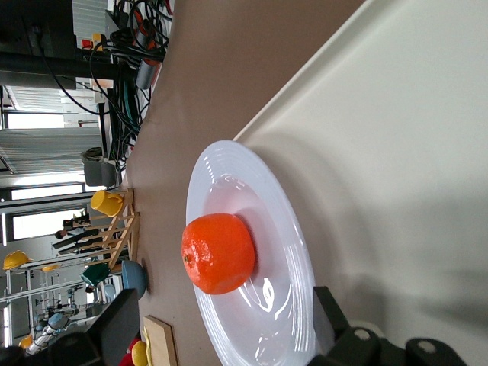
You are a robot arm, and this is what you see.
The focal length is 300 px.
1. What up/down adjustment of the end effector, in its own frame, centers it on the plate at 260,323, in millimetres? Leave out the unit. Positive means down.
+88
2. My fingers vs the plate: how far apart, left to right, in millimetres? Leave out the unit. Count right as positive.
+26
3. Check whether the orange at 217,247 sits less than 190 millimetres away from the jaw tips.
Yes.
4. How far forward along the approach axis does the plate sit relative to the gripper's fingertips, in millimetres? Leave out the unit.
110
